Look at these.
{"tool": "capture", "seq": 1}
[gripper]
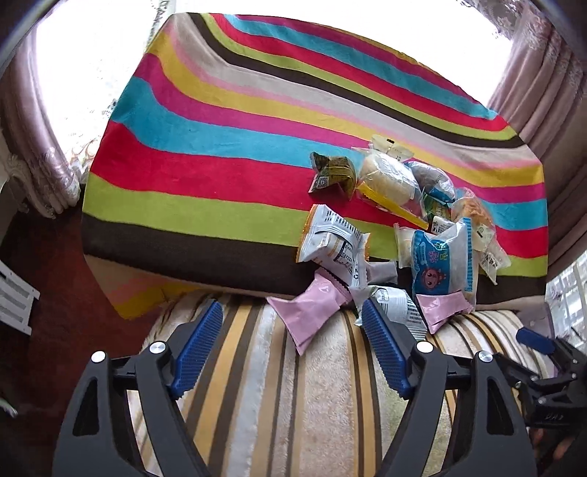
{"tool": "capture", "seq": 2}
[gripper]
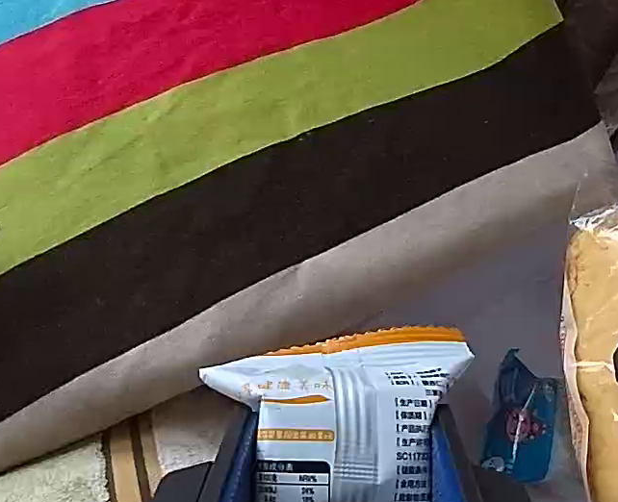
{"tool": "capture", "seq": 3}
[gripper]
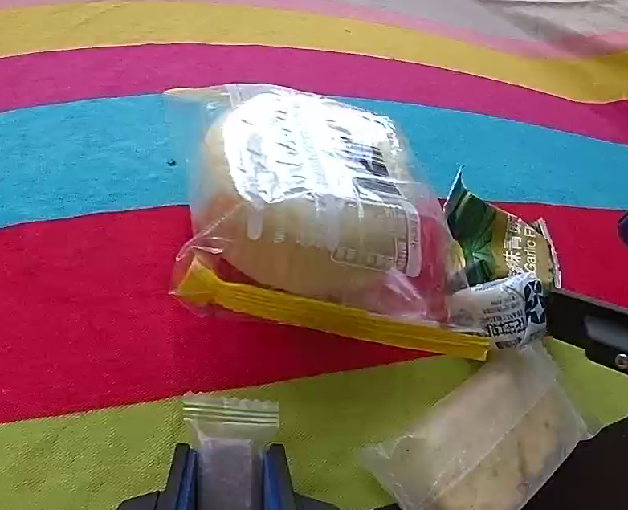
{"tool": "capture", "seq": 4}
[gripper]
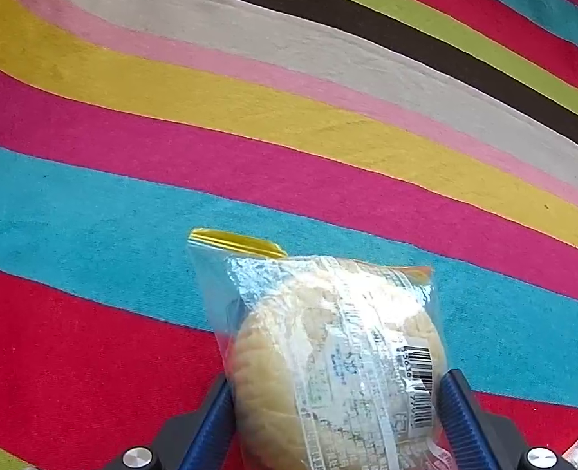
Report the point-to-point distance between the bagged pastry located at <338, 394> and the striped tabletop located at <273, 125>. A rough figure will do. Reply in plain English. 16 centimeters or so.
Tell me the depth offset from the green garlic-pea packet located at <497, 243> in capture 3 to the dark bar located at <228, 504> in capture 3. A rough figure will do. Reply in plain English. My estimate is -8 centimeters.
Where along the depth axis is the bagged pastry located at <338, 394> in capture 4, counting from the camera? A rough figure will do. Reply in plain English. Looks like 9 centimeters.
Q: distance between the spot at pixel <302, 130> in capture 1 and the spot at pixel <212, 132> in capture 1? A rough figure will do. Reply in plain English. 13 centimeters or so.
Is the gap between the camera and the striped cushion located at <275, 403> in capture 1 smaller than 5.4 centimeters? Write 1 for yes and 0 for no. 0
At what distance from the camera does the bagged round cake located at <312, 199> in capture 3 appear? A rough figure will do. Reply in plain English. It's about 12 centimeters away.
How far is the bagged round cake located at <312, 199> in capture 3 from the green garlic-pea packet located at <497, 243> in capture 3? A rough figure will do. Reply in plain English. About 10 centimeters apart.
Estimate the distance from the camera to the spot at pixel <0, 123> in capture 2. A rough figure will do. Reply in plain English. About 20 centimeters.
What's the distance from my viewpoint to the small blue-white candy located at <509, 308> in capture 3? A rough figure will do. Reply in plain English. 14 centimeters.
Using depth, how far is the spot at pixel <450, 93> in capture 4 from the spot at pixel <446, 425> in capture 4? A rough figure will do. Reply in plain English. Best guess: 24 centimeters.
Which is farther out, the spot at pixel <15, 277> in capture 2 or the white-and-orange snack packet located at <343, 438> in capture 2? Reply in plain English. the spot at pixel <15, 277> in capture 2
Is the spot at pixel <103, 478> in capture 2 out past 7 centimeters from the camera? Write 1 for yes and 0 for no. 1
